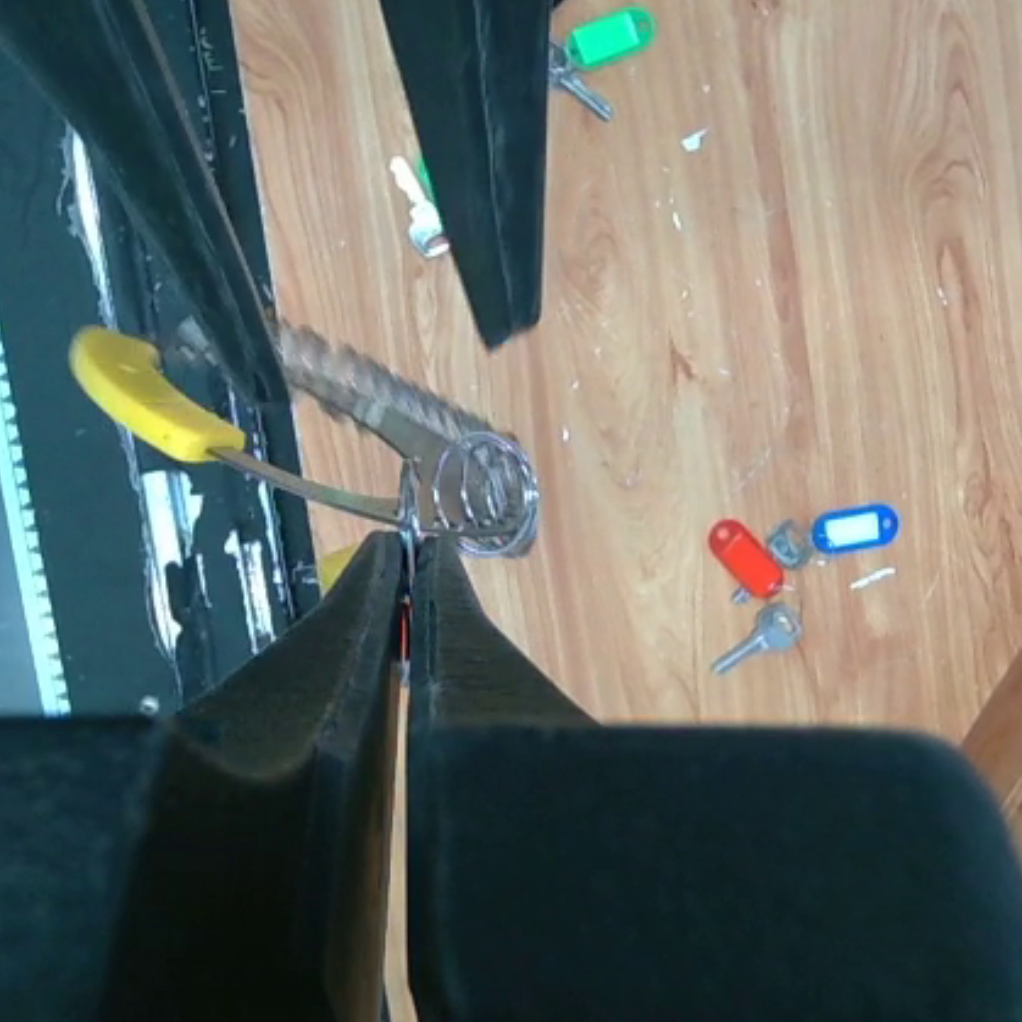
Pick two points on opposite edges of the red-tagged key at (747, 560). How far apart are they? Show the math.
Physical size ≈ 4.9 cm
Endpoints: (715, 525), (778, 593)
Size in pixels = √((778 - 715)² + (593 - 525)²) = 93 px
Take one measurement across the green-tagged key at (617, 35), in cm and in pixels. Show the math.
Physical size ≈ 4.8 cm
Endpoints: (568, 55), (652, 21)
Size in pixels = √((652 - 568)² + (55 - 21)²) = 91 px
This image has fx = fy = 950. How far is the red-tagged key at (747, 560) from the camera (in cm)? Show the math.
Depth = focal length · physical size / size in pixels = 950 · 4.9 / 93 = 50.1 cm
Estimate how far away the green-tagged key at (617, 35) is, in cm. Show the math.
Depth = focal length · physical size / size in pixels = 950 · 4.8 / 91 = 50.1 cm
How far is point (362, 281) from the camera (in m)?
0.482
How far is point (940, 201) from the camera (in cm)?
50.6
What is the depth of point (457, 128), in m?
0.103
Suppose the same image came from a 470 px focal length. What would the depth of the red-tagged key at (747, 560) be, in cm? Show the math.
Depth = focal length · physical size / size in pixels = 470 · 4.9 / 93 = 24.8 cm
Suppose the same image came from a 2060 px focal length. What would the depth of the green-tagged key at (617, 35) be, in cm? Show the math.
Depth = focal length · physical size / size in pixels = 2060 · 4.8 / 91 = 108.7 cm
